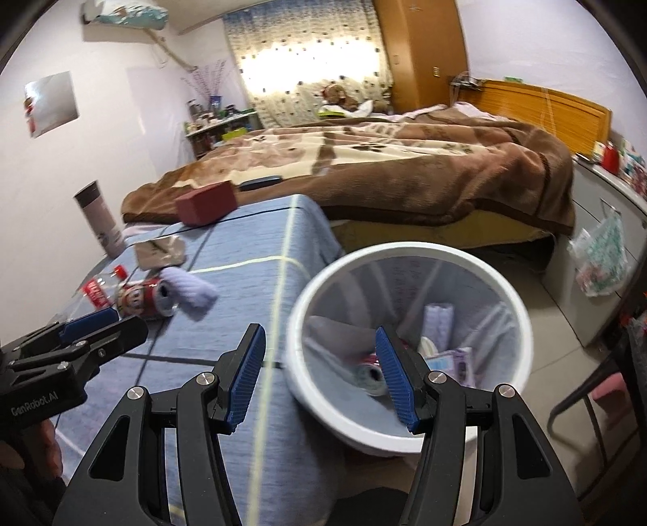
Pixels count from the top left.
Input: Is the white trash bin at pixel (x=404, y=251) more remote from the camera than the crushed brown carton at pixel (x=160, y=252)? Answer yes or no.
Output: No
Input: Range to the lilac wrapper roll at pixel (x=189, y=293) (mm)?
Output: I'd say 268 millimeters.
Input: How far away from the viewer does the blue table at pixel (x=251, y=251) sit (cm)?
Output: It's 35.5 centimeters away.
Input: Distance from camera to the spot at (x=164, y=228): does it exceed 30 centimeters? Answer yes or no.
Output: Yes
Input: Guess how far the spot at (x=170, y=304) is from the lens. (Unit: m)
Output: Roughly 0.281 meters from the viewpoint.
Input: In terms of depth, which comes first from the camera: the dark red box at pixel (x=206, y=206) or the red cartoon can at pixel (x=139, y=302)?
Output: It's the red cartoon can.
